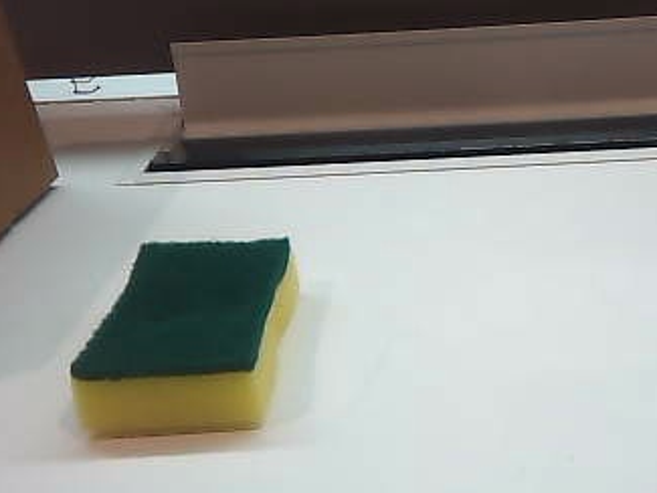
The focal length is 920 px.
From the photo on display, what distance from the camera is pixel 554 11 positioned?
643 millimetres

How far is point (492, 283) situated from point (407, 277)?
0.043 metres

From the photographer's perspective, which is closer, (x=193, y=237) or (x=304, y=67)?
(x=193, y=237)

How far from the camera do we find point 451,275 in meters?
0.444

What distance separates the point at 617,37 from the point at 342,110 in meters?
0.197

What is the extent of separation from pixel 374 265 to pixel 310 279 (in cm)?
3.3

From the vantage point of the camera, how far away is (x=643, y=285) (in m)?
0.414

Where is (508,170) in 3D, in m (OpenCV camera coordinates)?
(0.108, -0.046, 0.545)

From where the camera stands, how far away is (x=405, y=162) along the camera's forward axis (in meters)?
0.571

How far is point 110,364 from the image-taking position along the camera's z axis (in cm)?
36.0

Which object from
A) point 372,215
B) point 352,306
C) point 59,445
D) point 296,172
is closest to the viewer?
point 59,445

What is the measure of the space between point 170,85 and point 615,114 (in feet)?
1.113

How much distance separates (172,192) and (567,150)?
241 millimetres

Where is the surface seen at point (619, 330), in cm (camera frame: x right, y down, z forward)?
(12.5, 3.6, 38.4)

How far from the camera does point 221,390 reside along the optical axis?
1.157 ft

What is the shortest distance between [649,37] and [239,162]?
28.8cm

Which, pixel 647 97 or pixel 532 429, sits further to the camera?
pixel 647 97

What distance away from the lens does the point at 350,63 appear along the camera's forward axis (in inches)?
25.38

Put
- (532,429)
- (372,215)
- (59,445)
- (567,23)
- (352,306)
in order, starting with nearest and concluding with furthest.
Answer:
(532,429), (59,445), (352,306), (372,215), (567,23)

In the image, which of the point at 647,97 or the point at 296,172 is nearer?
the point at 296,172

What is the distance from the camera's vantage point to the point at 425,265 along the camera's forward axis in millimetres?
455

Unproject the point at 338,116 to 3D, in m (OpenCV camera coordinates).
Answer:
(0.007, -0.092, 0.655)

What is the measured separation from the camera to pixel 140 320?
391 mm
